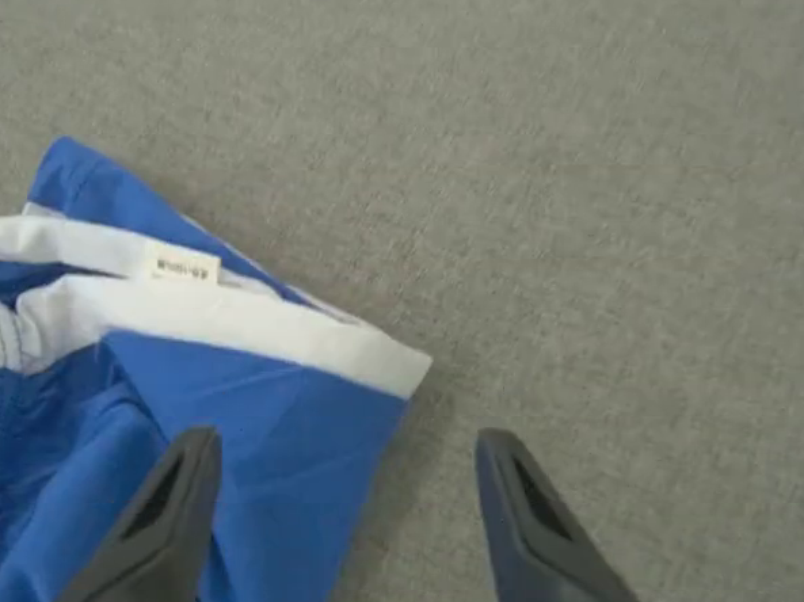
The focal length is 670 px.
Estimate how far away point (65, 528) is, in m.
0.156
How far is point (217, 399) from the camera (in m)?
0.168
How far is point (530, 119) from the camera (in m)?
0.233
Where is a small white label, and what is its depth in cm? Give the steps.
Position in the image: (174, 262)
Endpoints: (147, 258), (218, 265)
Apparent size = sqrt((218 - 147)^2 + (265 - 258)^2) = 71 px
Physical size ≈ 2.1 cm
Depth = focal length * physical size / apparent size = 670 * 2.1 / 71 = 19.8 cm
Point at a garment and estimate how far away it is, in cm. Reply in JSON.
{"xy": [35, 359], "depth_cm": 18.8}
